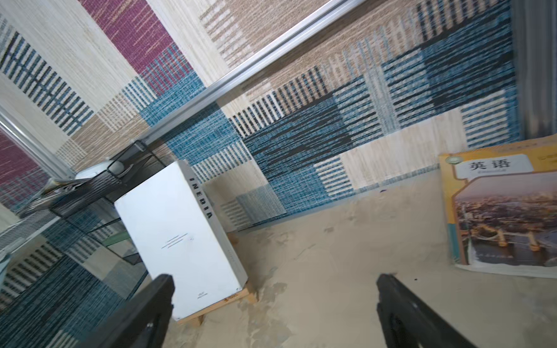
**Question:** Quick check: how far is the spot at x=455, y=92 from the spot at x=474, y=166 (metres)? Just the number.
**Answer:** 0.144

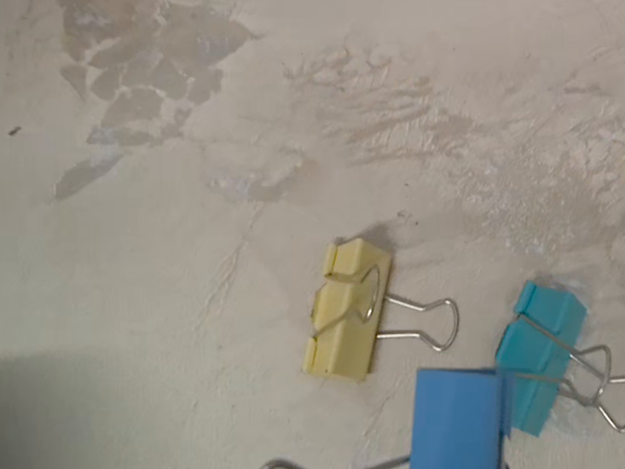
**Question:** Quick check: how far is the spot at x=506, y=220 from the spot at x=64, y=263 (metres)? Just the number.
**Answer:** 0.205

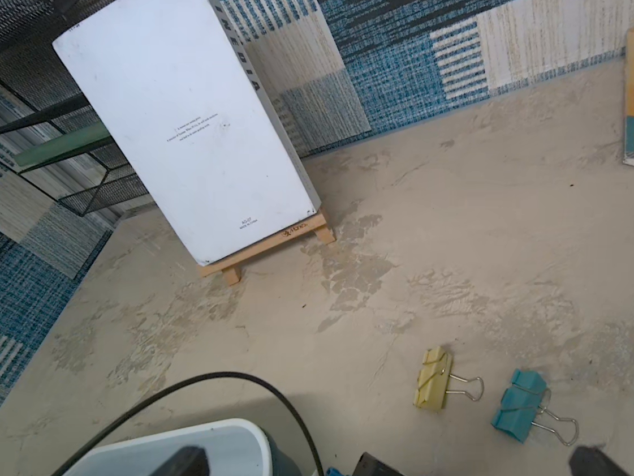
**Question:** Quick check: how far is the spot at x=447, y=4 from the spot at x=606, y=231 (metres)? Just the number.
**Answer:** 0.378

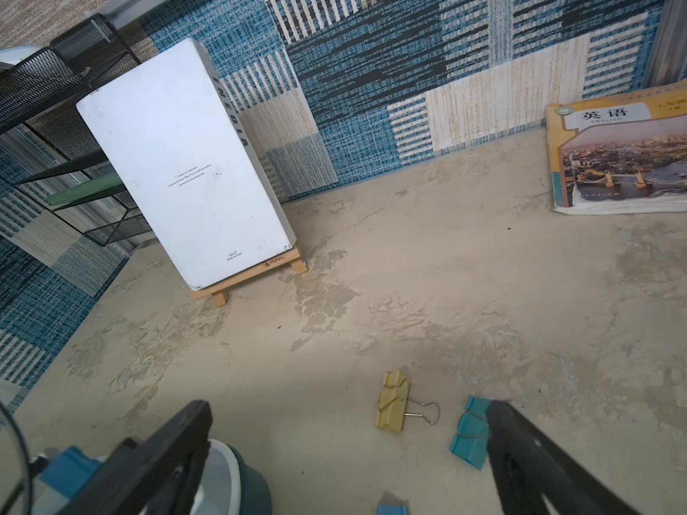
**Question:** Quick check: how far is the spot at x=671, y=234 from the spot at x=387, y=143 (metres)? Just the number.
**Answer:** 0.436

